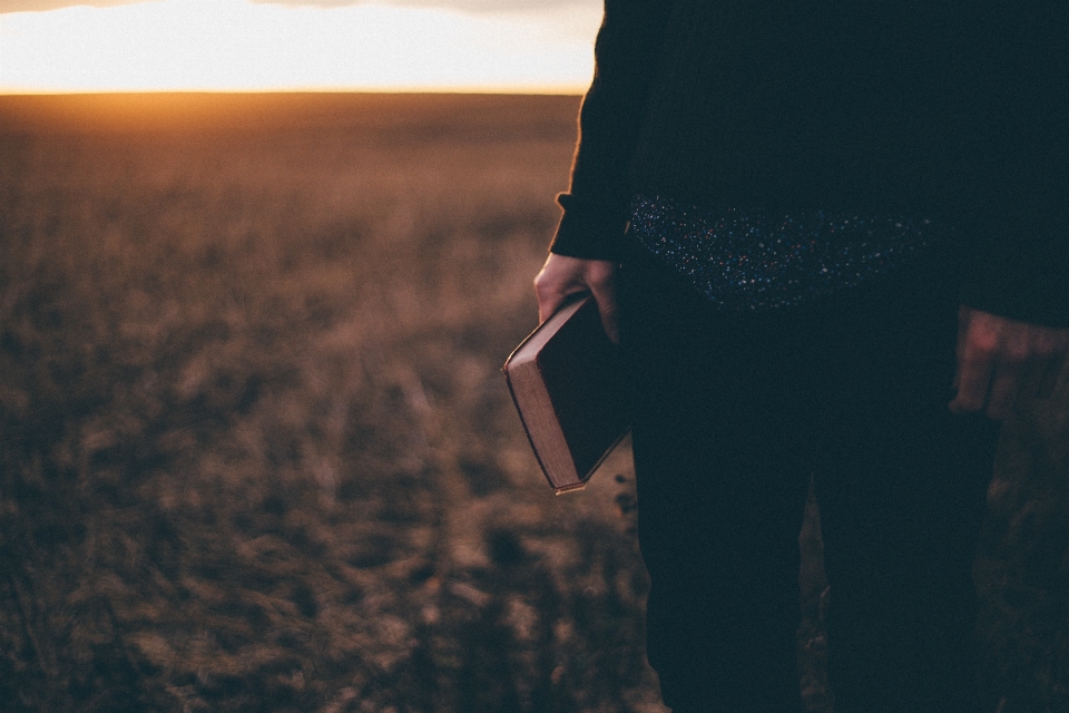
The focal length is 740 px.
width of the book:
4.8 in
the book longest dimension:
8.3 in
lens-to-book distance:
32.5 in
